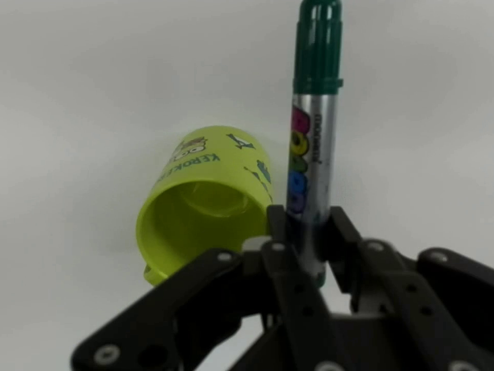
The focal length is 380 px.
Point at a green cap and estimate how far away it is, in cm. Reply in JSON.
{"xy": [318, 81], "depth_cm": 13.7}
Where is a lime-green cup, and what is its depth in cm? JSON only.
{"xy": [204, 210], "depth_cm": 32.3}
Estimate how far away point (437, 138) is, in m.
0.291
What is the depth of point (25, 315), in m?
0.405
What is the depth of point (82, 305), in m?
0.395
